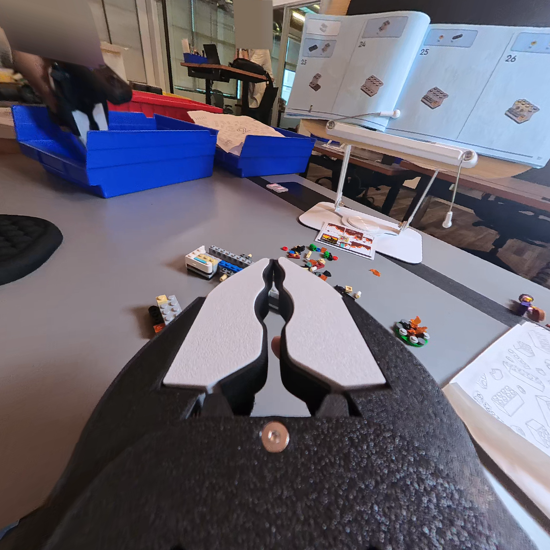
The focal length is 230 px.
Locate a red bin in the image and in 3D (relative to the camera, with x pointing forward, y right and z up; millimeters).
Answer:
(166,102), at (658, -308, 491)

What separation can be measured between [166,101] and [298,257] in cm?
66.3

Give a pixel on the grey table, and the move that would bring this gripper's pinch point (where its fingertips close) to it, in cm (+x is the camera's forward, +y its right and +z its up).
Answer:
(119, 253), offset (13.7, -18.9, 1.8)

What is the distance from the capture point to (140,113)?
1.830 feet

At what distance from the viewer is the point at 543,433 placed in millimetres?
176

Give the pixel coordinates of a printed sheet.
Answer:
(520, 372)

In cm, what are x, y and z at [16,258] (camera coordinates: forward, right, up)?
(22.3, -24.9, 1.6)

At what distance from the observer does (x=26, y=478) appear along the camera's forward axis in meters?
0.120

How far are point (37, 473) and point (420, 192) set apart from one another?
1915 millimetres

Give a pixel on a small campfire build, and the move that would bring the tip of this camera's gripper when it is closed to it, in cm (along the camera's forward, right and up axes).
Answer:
(412, 330), offset (9.5, 14.2, -6.6)

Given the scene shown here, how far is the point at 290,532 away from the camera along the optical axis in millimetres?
38

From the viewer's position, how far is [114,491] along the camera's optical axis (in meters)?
0.042

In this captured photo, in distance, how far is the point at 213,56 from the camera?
9.570 feet

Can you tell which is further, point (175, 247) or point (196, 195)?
point (196, 195)

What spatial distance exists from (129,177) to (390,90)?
432 millimetres

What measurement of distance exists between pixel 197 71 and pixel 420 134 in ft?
12.649

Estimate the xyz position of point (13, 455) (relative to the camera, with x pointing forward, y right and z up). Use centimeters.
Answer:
(12.6, -14.3, -9.9)

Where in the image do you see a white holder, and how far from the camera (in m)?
(373,229), 0.442 m

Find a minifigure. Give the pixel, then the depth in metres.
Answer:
[526, 305], 0.301 metres

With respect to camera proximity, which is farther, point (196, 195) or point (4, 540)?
point (196, 195)

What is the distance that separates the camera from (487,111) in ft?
0.917

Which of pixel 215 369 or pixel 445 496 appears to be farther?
pixel 215 369

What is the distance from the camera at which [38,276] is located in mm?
231
